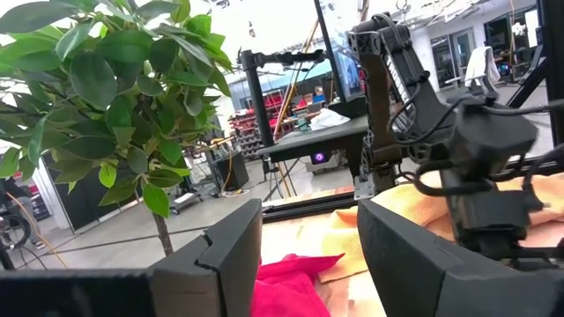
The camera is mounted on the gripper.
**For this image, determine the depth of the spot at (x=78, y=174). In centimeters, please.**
25.7 cm

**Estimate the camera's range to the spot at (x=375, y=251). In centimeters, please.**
8.9 cm

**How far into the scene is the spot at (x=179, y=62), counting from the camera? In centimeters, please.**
22.8 cm

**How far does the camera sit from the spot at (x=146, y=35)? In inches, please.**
8.3 in

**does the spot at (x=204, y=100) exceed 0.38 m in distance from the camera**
no

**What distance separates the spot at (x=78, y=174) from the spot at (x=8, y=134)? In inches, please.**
2.2 in

